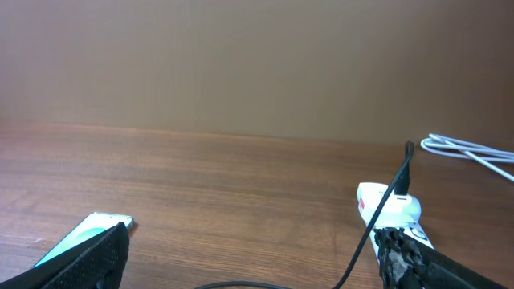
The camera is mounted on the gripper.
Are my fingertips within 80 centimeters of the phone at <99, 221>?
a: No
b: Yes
b: Yes
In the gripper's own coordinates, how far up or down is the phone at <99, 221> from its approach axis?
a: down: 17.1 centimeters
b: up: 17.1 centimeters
a: down: 17.1 centimeters
